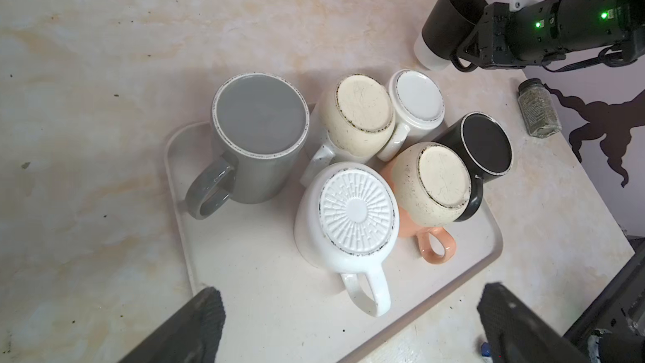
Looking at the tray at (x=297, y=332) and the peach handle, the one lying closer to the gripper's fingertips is the tray.
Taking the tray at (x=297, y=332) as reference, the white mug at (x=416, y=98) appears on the right side in the photo.
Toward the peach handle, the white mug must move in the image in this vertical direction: down.
